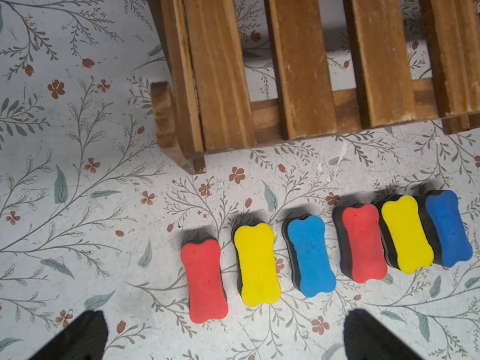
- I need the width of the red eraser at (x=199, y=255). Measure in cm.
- 3.1 cm.
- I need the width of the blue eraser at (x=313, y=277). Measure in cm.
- 3.5 cm.
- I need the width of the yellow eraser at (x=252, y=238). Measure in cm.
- 3.4 cm.
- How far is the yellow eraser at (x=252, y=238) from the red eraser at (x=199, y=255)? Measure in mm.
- 52 mm.
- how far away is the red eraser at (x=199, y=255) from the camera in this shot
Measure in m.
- 0.235 m.
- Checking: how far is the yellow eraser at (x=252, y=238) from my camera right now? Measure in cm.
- 24.0 cm.
